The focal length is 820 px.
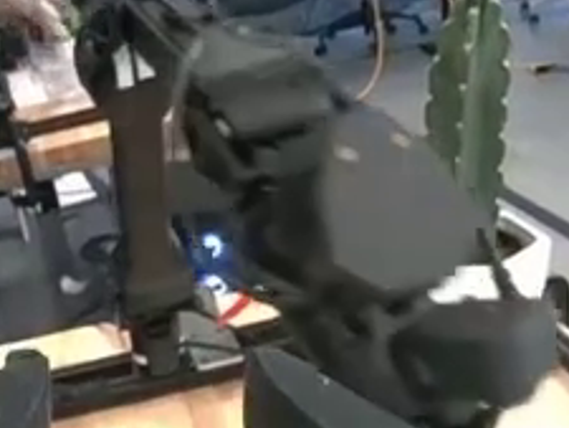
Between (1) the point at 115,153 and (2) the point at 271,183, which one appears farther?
(1) the point at 115,153

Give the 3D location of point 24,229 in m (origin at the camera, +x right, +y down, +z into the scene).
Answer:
(-1.045, 0.057, 3.202)

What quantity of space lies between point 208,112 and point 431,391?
17.2 centimetres

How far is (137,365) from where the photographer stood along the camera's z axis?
2.878 ft

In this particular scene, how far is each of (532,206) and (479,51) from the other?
98.96 inches

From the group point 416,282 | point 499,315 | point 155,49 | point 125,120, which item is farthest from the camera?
point 125,120

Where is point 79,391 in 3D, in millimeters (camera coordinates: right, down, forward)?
(-216, 188, 848)

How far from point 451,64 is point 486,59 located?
27mm

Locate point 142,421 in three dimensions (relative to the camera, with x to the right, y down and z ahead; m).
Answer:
(-0.144, 0.212, 0.828)

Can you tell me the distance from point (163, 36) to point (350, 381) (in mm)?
252

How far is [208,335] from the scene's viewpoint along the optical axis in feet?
2.97

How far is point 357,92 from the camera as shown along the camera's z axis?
4535mm

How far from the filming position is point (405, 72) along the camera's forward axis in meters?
4.67

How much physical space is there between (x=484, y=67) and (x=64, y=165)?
123.2 centimetres

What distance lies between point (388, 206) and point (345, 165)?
0.02 meters

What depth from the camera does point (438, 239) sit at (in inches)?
14.31

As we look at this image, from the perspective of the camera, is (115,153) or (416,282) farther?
(115,153)

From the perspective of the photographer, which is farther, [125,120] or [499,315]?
[125,120]

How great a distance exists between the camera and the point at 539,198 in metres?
3.20

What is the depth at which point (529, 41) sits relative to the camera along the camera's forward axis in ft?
16.11

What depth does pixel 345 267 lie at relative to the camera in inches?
13.53

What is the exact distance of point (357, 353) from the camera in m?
0.41

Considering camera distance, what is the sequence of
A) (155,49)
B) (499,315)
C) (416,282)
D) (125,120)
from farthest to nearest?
1. (125,120)
2. (155,49)
3. (499,315)
4. (416,282)
